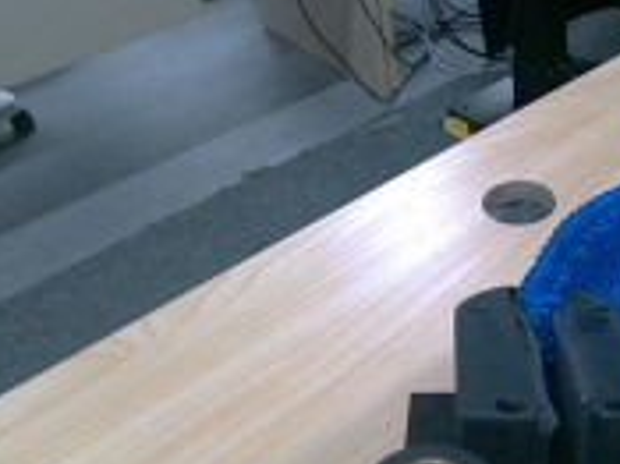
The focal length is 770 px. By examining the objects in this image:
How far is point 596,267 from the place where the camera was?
11.2 cm

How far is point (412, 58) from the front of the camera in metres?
1.920

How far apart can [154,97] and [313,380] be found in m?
1.671

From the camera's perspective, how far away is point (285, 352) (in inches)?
17.41

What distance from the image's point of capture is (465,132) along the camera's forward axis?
5.481 ft

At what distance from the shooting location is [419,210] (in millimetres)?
522

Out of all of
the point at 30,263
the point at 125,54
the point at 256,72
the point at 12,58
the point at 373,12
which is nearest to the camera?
the point at 12,58

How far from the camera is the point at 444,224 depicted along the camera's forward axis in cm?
50.4

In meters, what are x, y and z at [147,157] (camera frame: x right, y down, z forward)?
(-0.342, -0.156, 1.795)

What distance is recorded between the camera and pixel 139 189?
169.9 centimetres

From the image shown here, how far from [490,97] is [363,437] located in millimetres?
1486

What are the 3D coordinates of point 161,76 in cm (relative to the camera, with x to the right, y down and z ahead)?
(-35.8, -38.6, 208.6)

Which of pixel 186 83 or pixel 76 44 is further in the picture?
pixel 186 83

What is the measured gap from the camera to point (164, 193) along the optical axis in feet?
5.471

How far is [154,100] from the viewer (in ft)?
6.533

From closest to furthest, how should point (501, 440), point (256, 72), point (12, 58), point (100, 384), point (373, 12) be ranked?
1. point (501, 440)
2. point (100, 384)
3. point (12, 58)
4. point (373, 12)
5. point (256, 72)

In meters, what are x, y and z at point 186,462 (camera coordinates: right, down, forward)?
(-0.061, 0.117, 0.396)

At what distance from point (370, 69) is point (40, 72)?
2.378ft

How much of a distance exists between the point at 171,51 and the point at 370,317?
72.95 inches

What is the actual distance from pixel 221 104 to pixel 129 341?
149.6cm

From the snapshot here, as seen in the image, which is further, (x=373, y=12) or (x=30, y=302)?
(x=373, y=12)

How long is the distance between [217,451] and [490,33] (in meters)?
1.516

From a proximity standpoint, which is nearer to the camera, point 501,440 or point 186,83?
point 501,440
